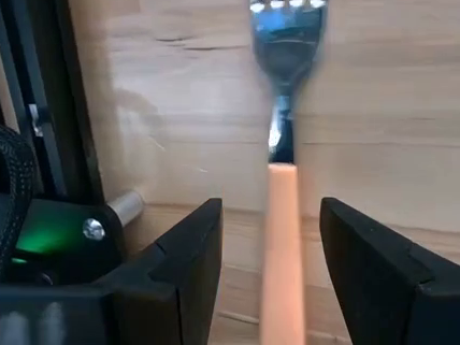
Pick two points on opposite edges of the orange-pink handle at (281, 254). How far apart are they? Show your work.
True size ~ 1.5 cm
Opposite edges: (263, 254), (302, 254)
Size in the image = 302 - 263 = 39 px
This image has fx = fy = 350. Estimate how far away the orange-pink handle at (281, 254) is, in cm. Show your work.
Distance = focal length * true size / size in the image = 350 * 1.5 / 39 = 13.5 cm
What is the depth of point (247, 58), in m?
0.115
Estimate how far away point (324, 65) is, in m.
0.108
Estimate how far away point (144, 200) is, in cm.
14.9
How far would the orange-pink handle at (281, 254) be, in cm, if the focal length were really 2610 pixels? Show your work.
Distance = focal length * true size / size in the image = 2610 * 1.5 / 39 = 100.4 cm
